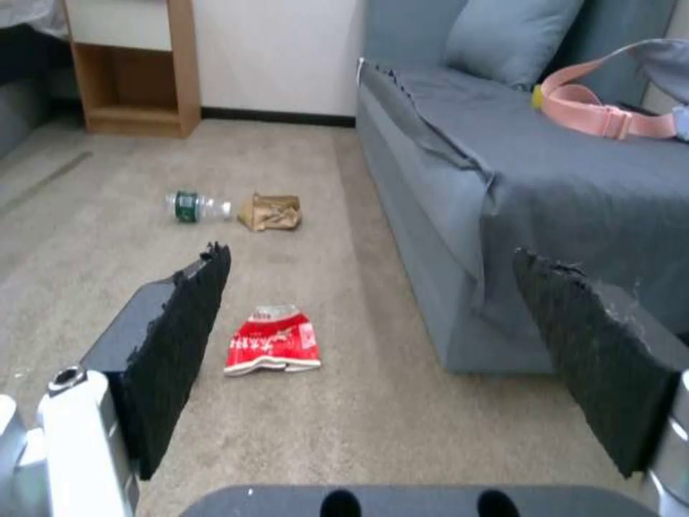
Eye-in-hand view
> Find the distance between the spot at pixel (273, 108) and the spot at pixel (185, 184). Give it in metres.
0.795 metres
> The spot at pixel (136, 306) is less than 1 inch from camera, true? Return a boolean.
false
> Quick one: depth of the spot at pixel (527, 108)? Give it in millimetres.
879 millimetres
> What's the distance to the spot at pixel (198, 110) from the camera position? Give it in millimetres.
1762 millimetres
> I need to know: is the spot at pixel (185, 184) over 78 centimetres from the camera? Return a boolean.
true
